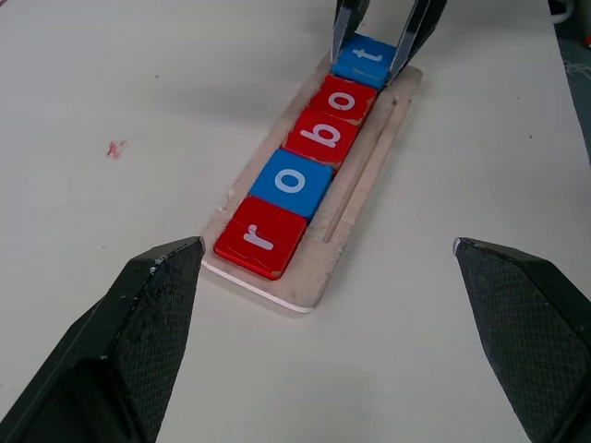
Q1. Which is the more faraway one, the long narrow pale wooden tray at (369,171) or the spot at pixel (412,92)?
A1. the spot at pixel (412,92)

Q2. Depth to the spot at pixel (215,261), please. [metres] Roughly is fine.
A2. 0.16 metres

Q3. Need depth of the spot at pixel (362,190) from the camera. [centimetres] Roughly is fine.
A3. 18 centimetres

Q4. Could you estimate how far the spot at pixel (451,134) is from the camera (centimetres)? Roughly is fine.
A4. 21 centimetres

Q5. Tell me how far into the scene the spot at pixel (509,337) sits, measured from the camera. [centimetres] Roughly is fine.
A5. 8 centimetres

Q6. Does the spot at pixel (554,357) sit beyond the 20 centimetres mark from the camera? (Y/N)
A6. N

